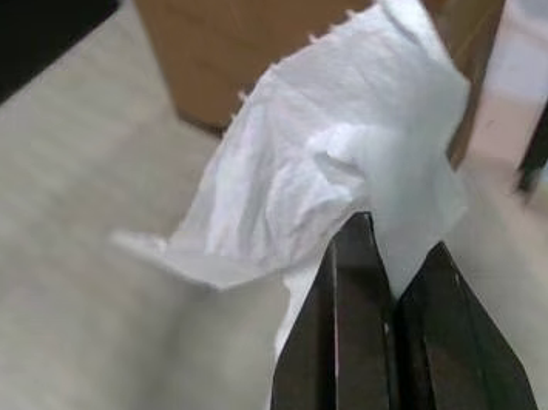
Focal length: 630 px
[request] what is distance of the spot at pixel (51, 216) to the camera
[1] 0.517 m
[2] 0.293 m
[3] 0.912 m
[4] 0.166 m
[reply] 3
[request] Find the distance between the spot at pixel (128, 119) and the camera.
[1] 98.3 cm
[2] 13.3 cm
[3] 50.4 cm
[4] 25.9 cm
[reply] 1
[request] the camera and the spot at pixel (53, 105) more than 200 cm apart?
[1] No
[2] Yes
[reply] 1
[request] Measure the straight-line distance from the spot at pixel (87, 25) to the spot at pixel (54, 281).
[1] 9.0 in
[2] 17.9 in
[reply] 2
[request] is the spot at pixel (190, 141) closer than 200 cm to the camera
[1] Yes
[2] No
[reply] 1
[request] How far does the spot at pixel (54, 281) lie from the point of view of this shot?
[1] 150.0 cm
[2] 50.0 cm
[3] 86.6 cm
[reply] 3
